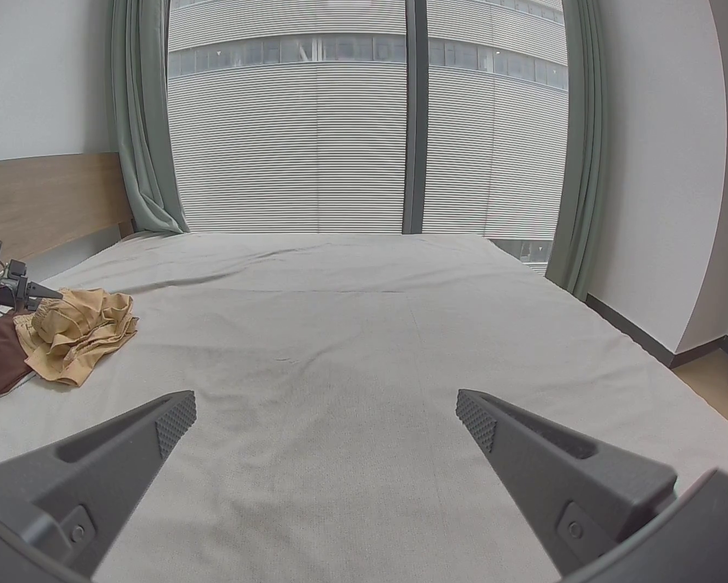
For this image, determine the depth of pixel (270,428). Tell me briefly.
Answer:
About 15.2 inches.
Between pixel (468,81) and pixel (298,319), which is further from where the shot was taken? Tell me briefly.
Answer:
Looks like pixel (468,81).
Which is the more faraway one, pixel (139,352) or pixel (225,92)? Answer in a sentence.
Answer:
Pixel (225,92) sits farther back.
